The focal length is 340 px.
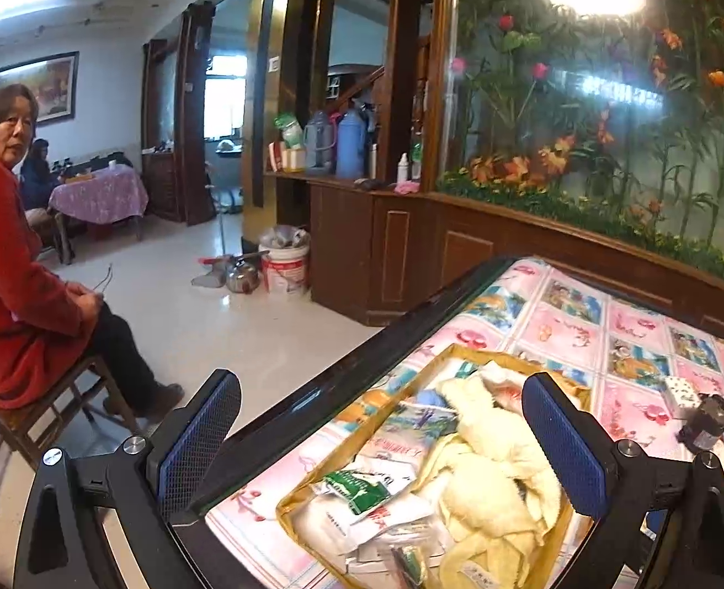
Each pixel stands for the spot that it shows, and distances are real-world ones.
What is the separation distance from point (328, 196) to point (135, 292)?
60.20 inches

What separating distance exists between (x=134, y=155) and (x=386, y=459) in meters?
5.13

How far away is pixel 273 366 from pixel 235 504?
4.331 ft

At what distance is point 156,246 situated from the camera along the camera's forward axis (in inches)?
108.61

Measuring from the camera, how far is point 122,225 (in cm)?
308.1

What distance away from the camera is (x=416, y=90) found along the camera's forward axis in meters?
1.50

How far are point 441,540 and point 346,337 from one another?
153.9cm

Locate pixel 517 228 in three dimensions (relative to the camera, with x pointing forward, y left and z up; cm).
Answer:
(130.3, -64.9, 27.4)

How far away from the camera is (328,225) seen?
175.1 centimetres

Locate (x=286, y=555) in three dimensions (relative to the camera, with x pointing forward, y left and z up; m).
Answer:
(0.197, 0.060, -0.197)

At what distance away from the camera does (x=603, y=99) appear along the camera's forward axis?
92.5 centimetres

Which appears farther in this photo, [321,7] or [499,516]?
[321,7]

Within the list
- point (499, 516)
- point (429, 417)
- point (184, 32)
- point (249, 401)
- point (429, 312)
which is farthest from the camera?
point (184, 32)

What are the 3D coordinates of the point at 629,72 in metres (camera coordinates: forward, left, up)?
(0.798, -1.039, 0.868)

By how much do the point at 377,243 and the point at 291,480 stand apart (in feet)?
4.73

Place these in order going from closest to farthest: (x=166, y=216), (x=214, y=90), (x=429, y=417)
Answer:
(x=429, y=417) → (x=166, y=216) → (x=214, y=90)

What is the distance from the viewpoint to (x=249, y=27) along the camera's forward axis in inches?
67.68

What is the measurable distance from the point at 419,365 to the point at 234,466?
246 millimetres

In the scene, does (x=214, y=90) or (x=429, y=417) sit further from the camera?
(x=214, y=90)

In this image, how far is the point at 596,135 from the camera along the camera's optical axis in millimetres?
1012

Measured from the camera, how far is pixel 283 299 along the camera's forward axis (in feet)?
6.64

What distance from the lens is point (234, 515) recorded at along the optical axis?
22.0 centimetres

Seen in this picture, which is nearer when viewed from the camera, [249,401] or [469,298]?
[469,298]
